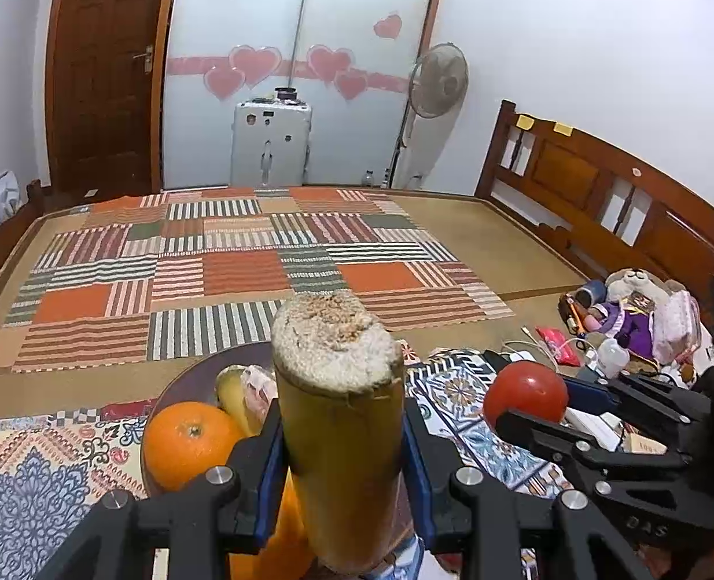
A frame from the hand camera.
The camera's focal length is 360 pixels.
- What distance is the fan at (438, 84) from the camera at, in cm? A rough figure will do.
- 151cm
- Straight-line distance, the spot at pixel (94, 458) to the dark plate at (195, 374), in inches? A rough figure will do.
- 4in
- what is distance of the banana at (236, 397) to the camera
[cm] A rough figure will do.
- 22cm
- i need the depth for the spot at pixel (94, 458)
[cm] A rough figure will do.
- 19cm
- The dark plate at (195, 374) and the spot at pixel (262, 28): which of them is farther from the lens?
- The spot at pixel (262, 28)
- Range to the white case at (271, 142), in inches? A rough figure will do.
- 60in
